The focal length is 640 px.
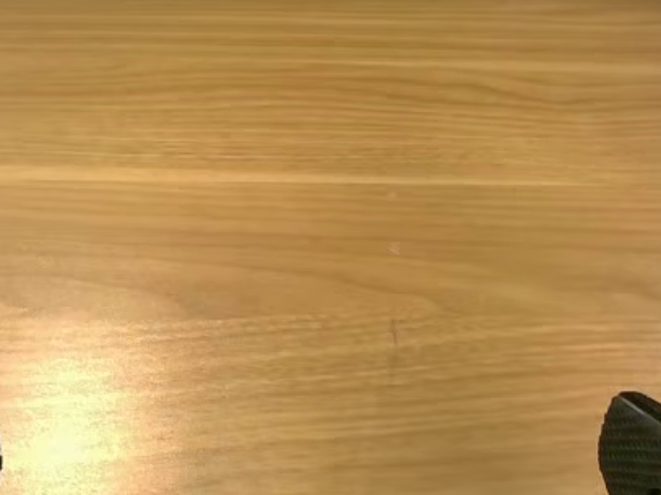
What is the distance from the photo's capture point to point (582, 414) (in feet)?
0.791

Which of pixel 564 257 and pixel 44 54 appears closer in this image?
pixel 564 257

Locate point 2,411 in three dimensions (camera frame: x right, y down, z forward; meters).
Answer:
(-0.112, 0.056, 0.212)

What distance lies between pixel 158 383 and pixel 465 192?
0.570 feet

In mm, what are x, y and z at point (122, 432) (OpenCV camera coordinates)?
(-70, 62, 213)

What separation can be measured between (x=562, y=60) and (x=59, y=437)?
368 millimetres

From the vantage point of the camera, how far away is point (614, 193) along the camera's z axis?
1.082 feet

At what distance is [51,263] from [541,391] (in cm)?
19.9

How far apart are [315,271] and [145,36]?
0.209m

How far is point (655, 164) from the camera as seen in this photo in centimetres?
35.1

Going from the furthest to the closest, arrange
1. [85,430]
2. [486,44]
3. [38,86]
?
[486,44] > [38,86] > [85,430]

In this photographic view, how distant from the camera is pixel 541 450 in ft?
0.752

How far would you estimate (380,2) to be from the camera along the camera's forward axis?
1.458 feet

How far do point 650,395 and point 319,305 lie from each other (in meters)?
0.130

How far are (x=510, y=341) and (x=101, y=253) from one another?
171 millimetres

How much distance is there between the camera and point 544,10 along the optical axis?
464 mm

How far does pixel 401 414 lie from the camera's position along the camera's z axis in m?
0.232

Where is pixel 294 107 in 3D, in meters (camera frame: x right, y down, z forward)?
(-0.020, -0.077, 0.348)

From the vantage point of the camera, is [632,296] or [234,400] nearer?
[234,400]

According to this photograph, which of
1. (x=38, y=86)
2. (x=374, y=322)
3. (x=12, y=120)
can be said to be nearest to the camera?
(x=374, y=322)

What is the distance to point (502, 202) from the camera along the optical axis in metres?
0.315

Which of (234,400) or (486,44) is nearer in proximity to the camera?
(234,400)

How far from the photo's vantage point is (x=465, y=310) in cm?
26.7
